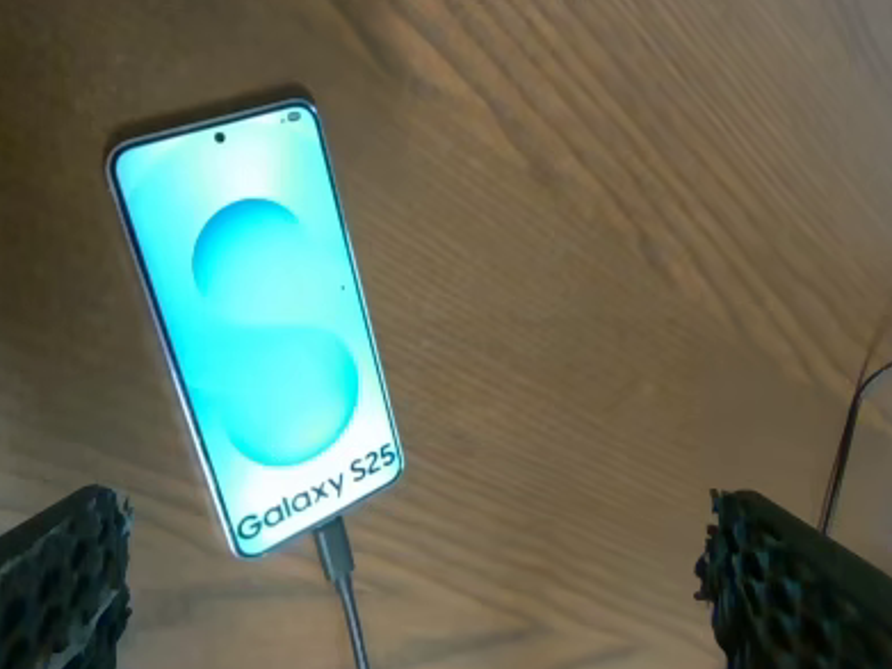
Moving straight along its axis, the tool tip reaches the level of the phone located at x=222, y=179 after 14.7 cm.
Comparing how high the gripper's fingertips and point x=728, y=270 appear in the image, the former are lower.
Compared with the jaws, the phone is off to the left.
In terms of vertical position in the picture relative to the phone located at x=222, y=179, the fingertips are further down.
